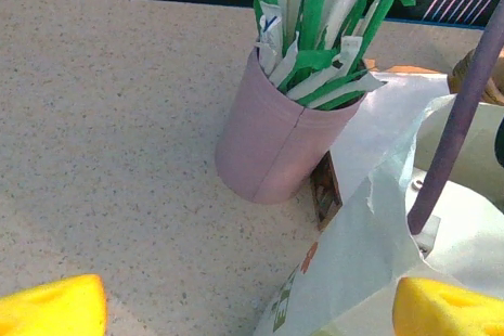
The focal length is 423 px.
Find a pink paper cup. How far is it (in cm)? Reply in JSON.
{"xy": [270, 139], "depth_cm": 35.8}
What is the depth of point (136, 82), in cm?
49.4
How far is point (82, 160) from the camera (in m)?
0.419
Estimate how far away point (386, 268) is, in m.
0.156
